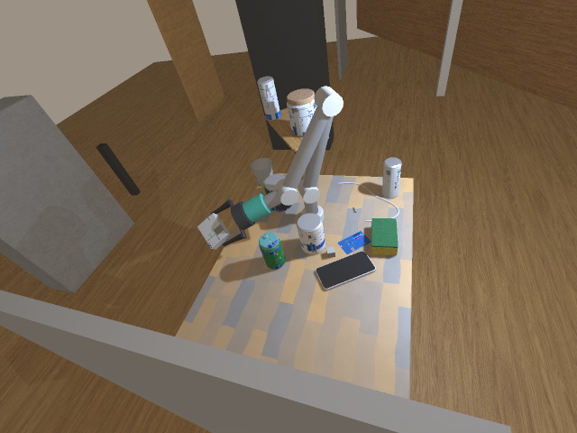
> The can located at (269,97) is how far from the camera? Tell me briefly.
The can located at (269,97) sits 95.9 cm from the camera.
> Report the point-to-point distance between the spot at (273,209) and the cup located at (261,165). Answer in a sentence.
The spot at (273,209) and the cup located at (261,165) are 22.3 cm apart.
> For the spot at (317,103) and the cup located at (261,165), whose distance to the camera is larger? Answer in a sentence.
Comparing the cup located at (261,165) and the spot at (317,103), the more distant object is the cup located at (261,165).
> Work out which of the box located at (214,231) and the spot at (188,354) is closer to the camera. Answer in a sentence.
Looking at the box located at (214,231) and the spot at (188,354), what sits nearer the lens is the spot at (188,354).
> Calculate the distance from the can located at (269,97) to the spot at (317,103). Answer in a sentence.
The can located at (269,97) and the spot at (317,103) are 29.1 cm apart.
